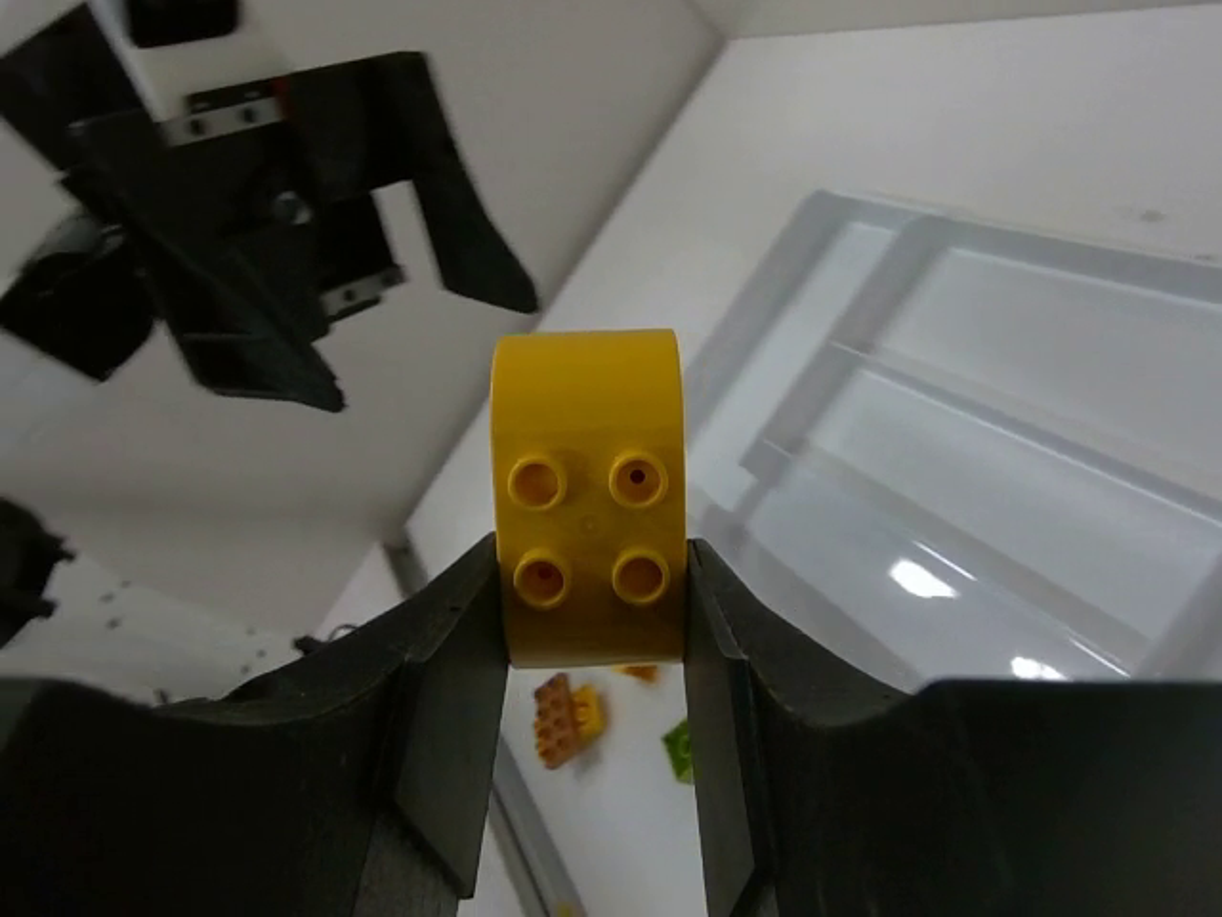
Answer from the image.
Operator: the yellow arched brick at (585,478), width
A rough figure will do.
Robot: 3 centimetres.
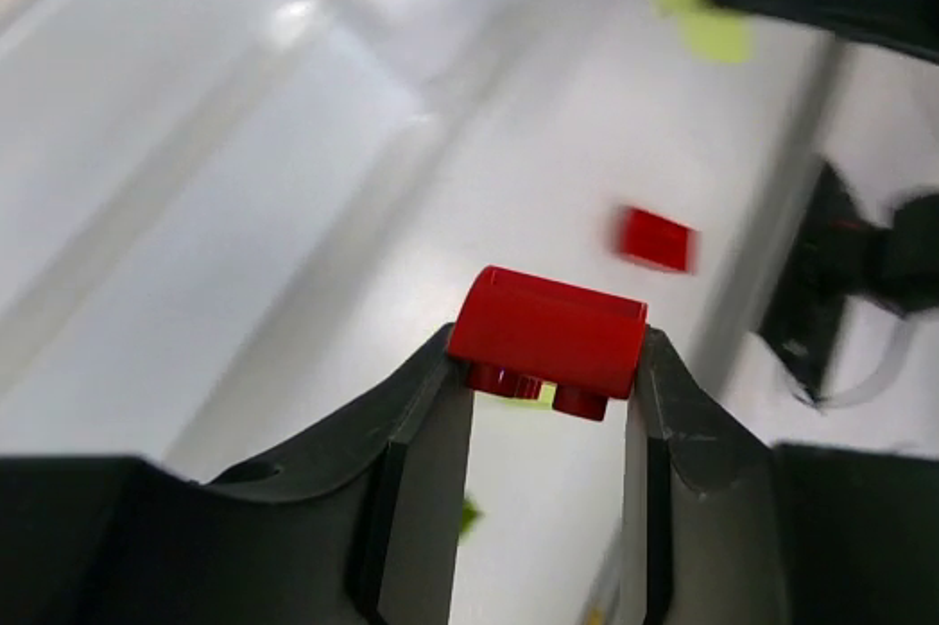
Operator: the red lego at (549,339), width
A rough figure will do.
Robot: 2 centimetres.
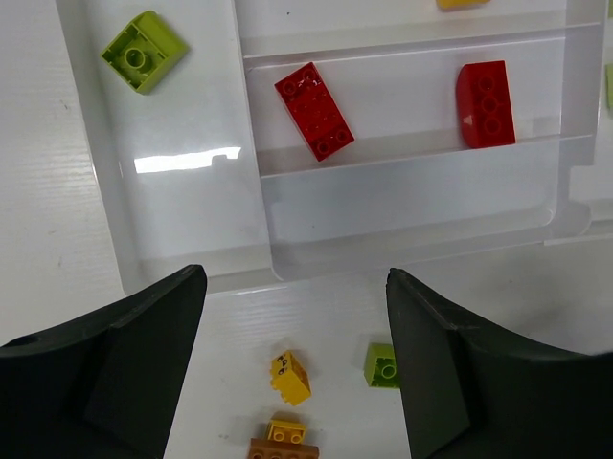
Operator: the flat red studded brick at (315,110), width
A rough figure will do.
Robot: 3 centimetres.
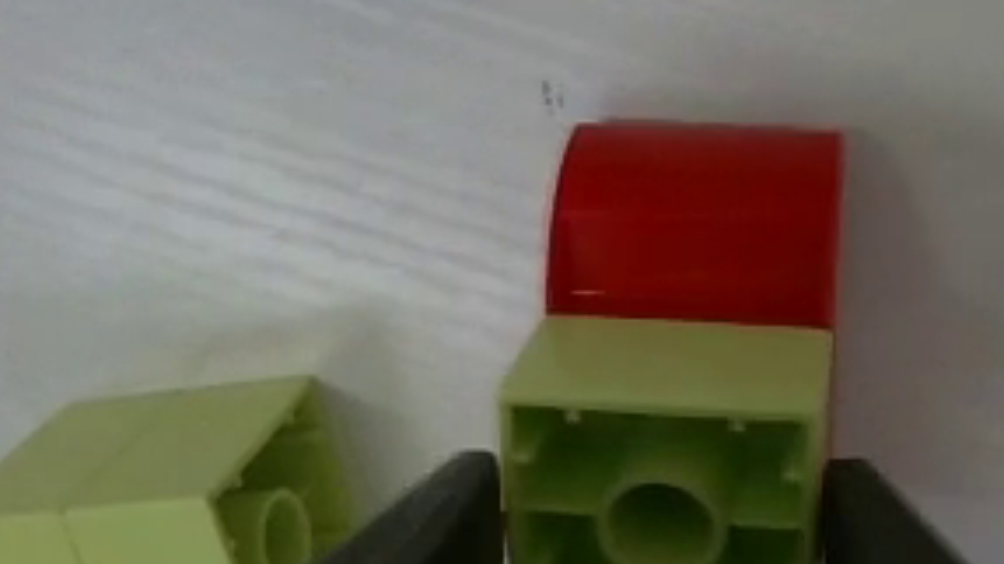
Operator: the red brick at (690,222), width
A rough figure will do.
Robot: 2 centimetres.
